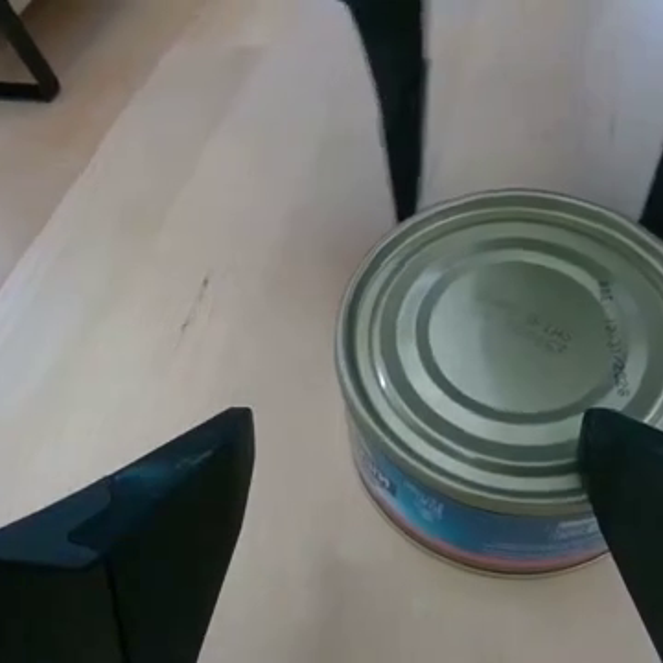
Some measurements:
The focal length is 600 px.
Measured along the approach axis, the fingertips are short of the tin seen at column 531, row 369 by 0.9 centimeters.
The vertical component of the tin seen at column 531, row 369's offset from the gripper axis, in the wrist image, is 1.1 centimeters up.
